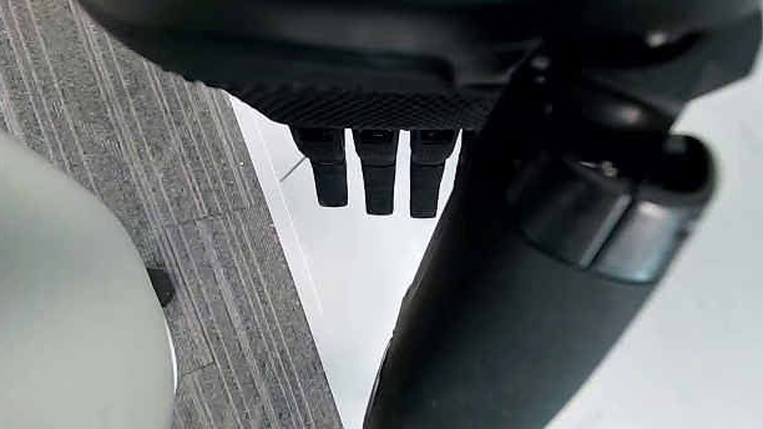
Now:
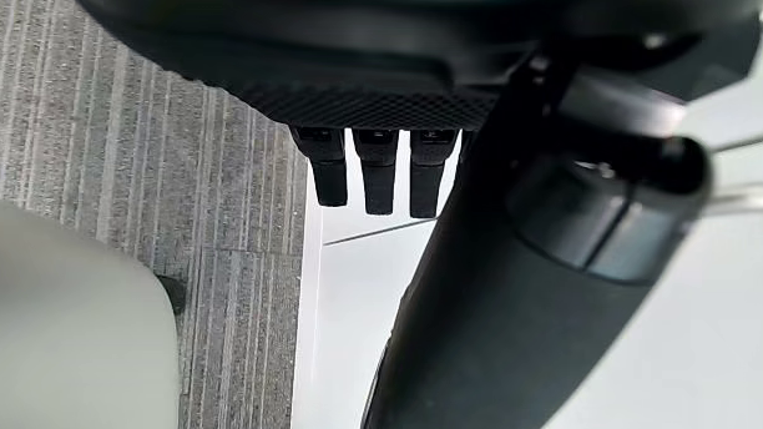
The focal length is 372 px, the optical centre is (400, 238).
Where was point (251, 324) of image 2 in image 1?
[245, 283]
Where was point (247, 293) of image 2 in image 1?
[228, 256]
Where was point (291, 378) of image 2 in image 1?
[303, 317]
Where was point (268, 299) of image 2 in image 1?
[251, 255]
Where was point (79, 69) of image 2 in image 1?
out of view
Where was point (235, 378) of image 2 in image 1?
[251, 334]
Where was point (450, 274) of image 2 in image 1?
on the gripper
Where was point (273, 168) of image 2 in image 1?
[199, 124]
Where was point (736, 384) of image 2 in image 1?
hidden
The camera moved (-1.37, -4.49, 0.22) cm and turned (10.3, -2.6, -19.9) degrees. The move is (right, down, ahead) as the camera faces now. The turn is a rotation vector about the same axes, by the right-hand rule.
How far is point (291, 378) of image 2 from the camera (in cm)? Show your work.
Same point in image 1: (303, 317)
Lens distortion: small
Without the rotation = (303, 317) rotated by (-10.3, 2.6, 19.9) degrees = (283, 350)
Disparity in y = 350 - 378 = -28 px
Pixels from centre = 350 - 238 = 112 px
Depth = (focal length * move down - pixels from centre * move ahead) / disparity = (372 * (-4.49) - 112 * 0.22) / (-28) = (-1670.28 - 24.64) / (-28) = -1694.92 / (-28) = 60.5 cm
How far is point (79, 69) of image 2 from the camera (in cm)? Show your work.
Same point in image 1: out of view, so can't triangulate
Depth by eye ≈ 49.9 cm
